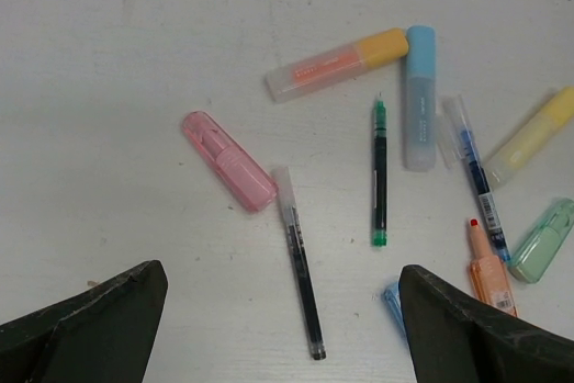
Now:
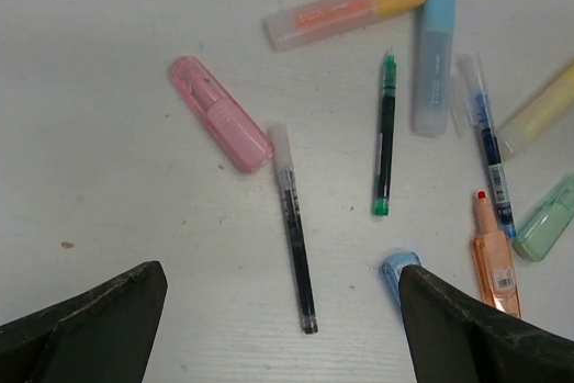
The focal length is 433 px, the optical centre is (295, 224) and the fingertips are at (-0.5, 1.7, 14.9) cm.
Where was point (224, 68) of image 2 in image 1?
[230, 120]
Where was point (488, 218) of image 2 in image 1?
[482, 244]
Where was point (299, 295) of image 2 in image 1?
[307, 323]
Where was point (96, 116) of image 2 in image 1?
[116, 167]
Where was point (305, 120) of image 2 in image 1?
[305, 162]
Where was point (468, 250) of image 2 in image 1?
[465, 275]
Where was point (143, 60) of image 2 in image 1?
[158, 117]
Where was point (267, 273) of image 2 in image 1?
[275, 304]
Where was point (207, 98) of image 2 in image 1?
[216, 146]
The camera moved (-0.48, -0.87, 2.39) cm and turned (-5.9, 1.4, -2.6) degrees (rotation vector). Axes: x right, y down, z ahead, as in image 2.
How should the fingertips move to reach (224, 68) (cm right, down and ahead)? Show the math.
Same point in image 1: (230, 120)
Lens distortion: small
Corrected for the turn = (230, 120) rotated by (5.9, -1.4, 2.6) degrees = (223, 68)
Disparity in x = 223 - 224 = -1 px, too small to triangulate
Depth by eye: about 28.7 cm
Right of the camera = (x - centre x) * depth / focal length = (224 - 295) * 28.7 / 433 = -4.7 cm
Down from the camera = (y - centre y) * depth / focal length = (68 - 224) * 28.7 / 433 = -10.3 cm
Offset = (right, down, depth) - fingertips = (-4.7, -10.3, 28.7) - (-0.5, 1.7, 14.9) = (-4.2, -12.0, 13.8) cm
Is that point where the fingertips would close? no
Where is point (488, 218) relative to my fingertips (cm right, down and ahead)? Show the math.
Same point in image 1: (482, 244)
Lens distortion: small
Corrected for the turn = (482, 244) rotated by (5.9, -1.4, 2.6) degrees = (469, 208)
Disparity in x = 469 - 488 = -19 px
Pixels from centre = 469 - 295 = 174 px
Depth = (focal length * move right - pixels from centre * move ahead) / disparity = (433 * (-0.48) - 174 * 2.39) / (-19) = (-207.84 - 415.86) / (-19) = -623.7 / (-19) = 32.8 cm
Right of the camera: about 14.8 cm
Down from the camera: about -0.4 cm
Offset = (right, down, depth) - fingertips = (14.8, -0.4, 32.8) - (-0.5, 1.7, 14.9) = (15.3, -2.1, 17.9) cm
Is that point where the fingertips would close? no
